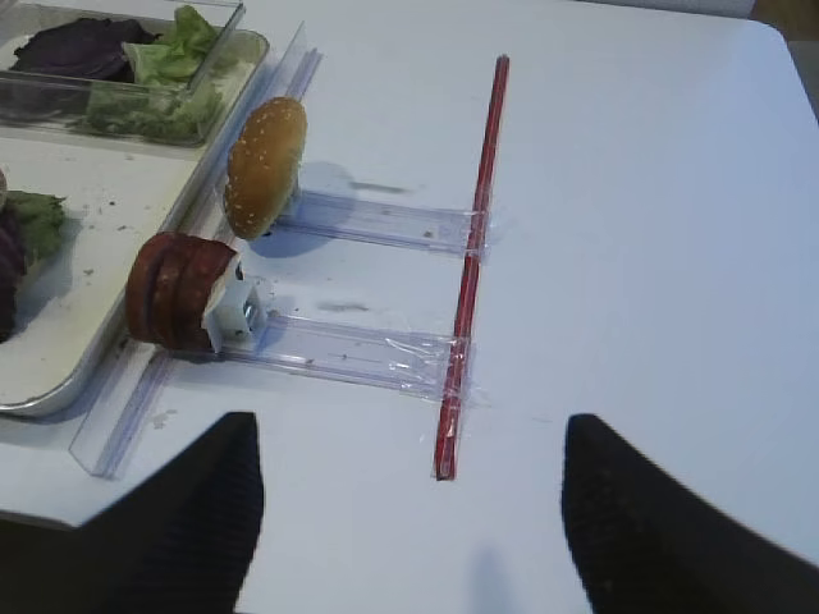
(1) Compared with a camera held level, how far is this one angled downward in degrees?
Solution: 53°
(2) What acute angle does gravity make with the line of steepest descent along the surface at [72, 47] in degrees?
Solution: 85°
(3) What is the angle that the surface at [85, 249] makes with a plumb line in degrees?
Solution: 89°
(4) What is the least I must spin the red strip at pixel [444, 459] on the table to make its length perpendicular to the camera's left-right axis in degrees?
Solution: 8°
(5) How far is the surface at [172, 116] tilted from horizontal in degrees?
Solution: 85°
